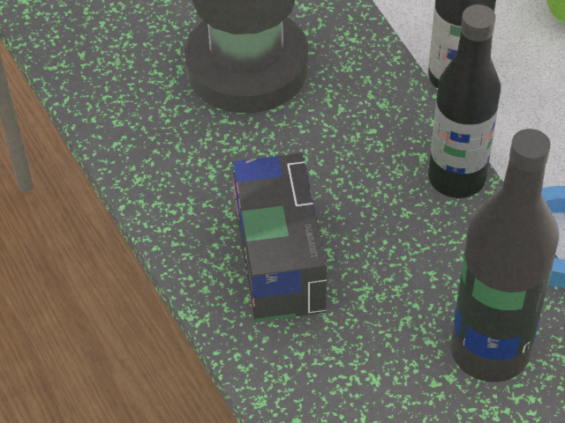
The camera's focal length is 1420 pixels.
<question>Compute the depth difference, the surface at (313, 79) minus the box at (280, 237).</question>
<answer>0.23 m</answer>
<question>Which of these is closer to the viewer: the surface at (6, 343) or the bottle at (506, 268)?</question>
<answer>the bottle at (506, 268)</answer>
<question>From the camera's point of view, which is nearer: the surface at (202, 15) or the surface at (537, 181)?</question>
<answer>the surface at (537, 181)</answer>
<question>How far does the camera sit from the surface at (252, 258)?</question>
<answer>1.31 m</answer>
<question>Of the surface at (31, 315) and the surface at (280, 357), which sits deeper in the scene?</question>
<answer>the surface at (31, 315)</answer>
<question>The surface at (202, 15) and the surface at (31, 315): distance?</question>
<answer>1.17 m</answer>
